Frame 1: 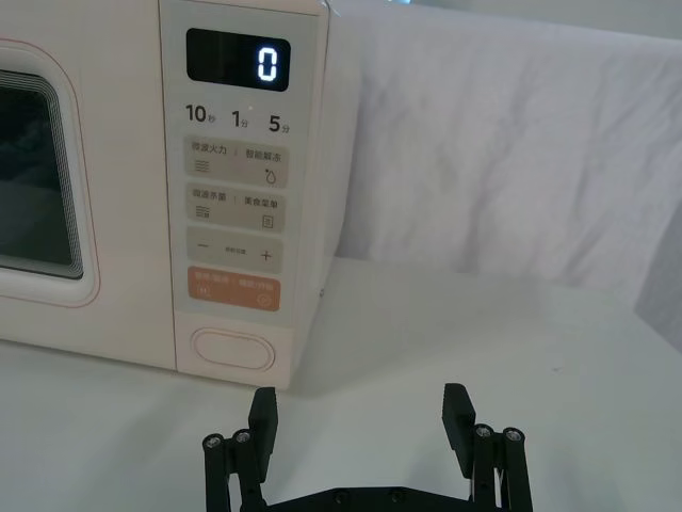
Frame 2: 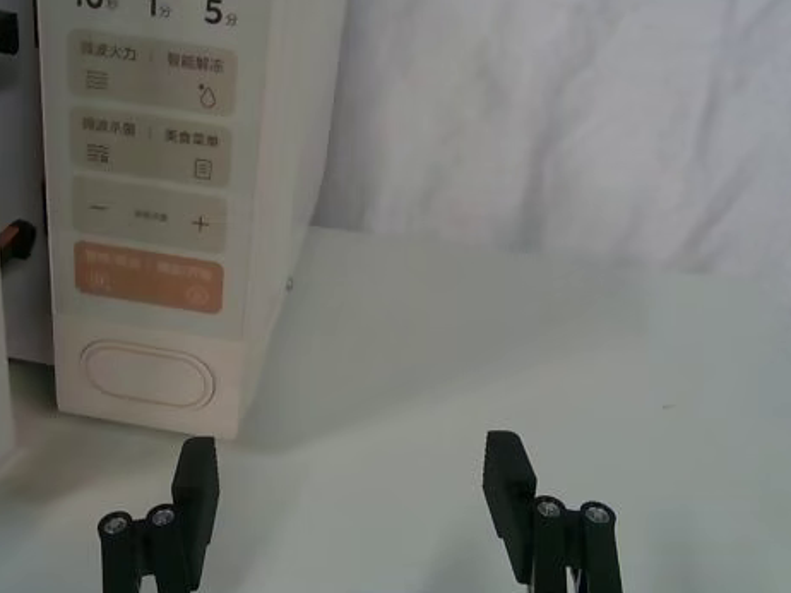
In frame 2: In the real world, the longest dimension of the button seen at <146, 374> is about 5.5 cm.
